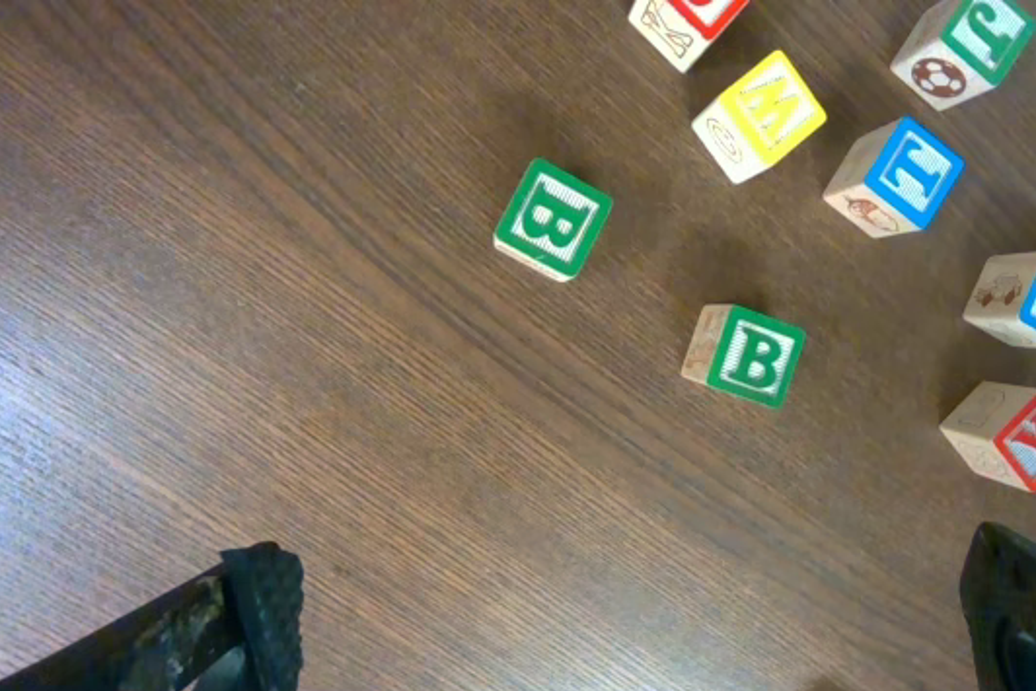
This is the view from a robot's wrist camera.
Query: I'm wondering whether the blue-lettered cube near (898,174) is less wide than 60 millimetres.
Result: Yep.
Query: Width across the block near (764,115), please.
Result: In reality, the block near (764,115) is 39 millimetres wide.
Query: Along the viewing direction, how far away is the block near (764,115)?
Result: In camera coordinates, the block near (764,115) has a depth of 216 millimetres.
